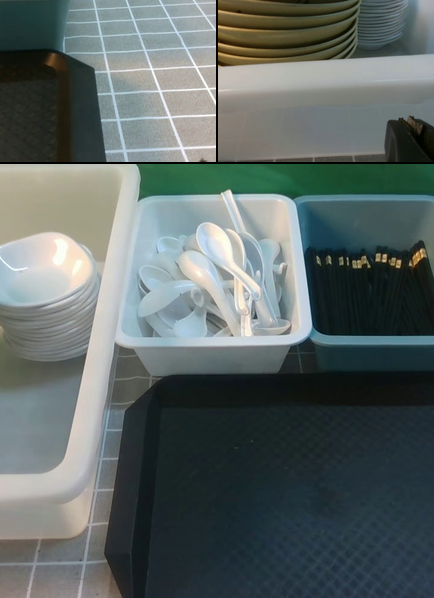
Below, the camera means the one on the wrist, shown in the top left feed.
Q1. Need depth of pixel (96,52) from the camera. (in inches)
A1. It's about 16.2 inches away.

Q2. Need depth of the black tray near (81,138) from the camera. (in inches)
A2. It's about 10.2 inches away.

Q3. Need depth of pixel (127,103) from the camera. (in inches)
A3. It's about 13.5 inches away.

Q4. Need depth of pixel (72,77) from the camera. (in inches)
A4. It's about 12.6 inches away.

Q5. Need depth of pixel (37,36) from the camera. (in inches)
A5. It's about 15.2 inches away.

Q6. Need depth of pixel (47,146) from the camera. (in inches)
A6. It's about 11.5 inches away.

